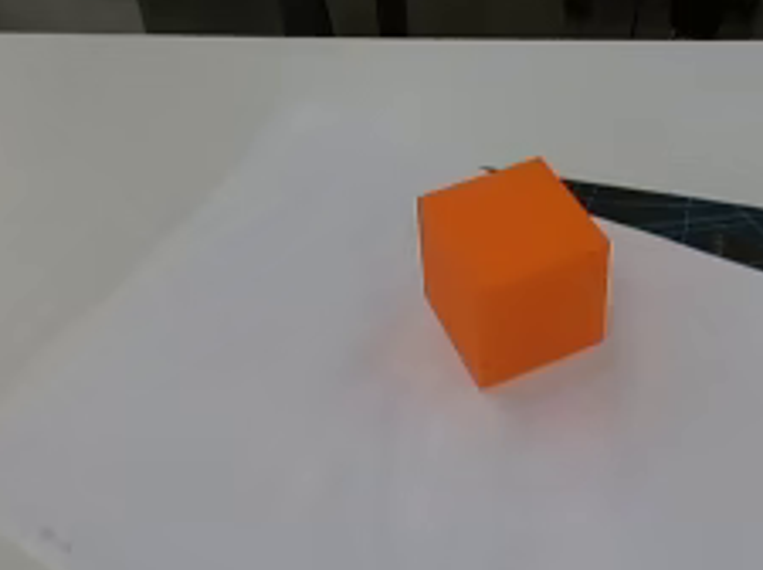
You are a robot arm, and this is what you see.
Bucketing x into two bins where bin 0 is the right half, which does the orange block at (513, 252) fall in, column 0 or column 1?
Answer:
column 0
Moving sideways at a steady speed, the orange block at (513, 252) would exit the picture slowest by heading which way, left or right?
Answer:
left
